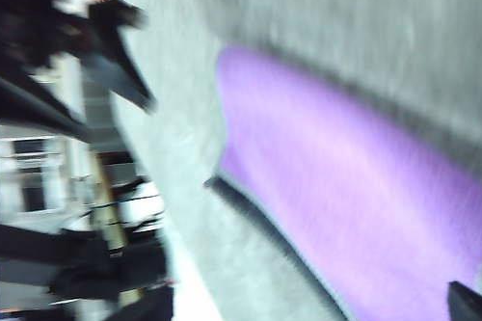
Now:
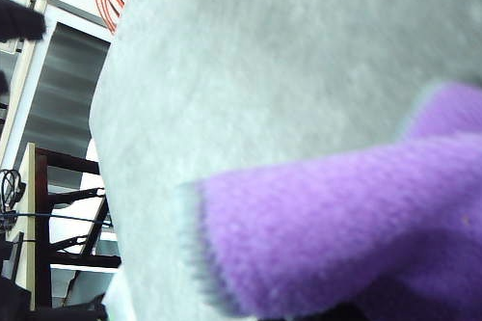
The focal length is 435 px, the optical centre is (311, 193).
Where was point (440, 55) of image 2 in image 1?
[236, 27]
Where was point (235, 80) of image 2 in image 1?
[173, 62]
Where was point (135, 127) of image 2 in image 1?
[139, 112]
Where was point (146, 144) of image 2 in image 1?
[147, 121]
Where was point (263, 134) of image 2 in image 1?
[193, 93]
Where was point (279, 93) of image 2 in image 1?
[192, 65]
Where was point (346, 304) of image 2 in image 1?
on the gripper
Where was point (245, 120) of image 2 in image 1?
[184, 87]
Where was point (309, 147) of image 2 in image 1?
[210, 93]
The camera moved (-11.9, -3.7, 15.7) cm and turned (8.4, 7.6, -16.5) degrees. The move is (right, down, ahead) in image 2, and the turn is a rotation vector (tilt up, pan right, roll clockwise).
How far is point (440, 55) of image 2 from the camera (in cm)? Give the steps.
Match in image 1: (236, 27)
Lens distortion: small
Without the rotation = (236, 27) rotated by (-8.4, -7.6, 16.5) degrees = (221, 71)
Parallax in x = 221 - 440 = -219 px
Pixels from centre = 221 - 311 = -90 px
Depth = (focal length * move right - pixels from centre * move ahead) / parallax = (435 * (-11.9) - (-90) * 15.7) / (-219) = (-5176.5 - (-1413)) / (-219) = -3763.5 / (-219) = 17.2 cm
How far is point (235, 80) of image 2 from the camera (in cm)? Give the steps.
Match in image 1: (173, 62)
Lens distortion: small
Without the rotation = (173, 62) rotated by (-8.4, -7.6, 16.5) degrees = (149, 82)
Parallax in x = 149 - 235 = -86 px
Pixels from centre = 149 - 311 = -162 px
Depth = (focal length * move right - pixels from centre * move ahead) / parallax = (435 * (-11.9) - (-162) * 15.7) / (-86) = (-5176.5 - (-2543.4)) / (-86) = -2633.1 / (-86) = 30.6 cm
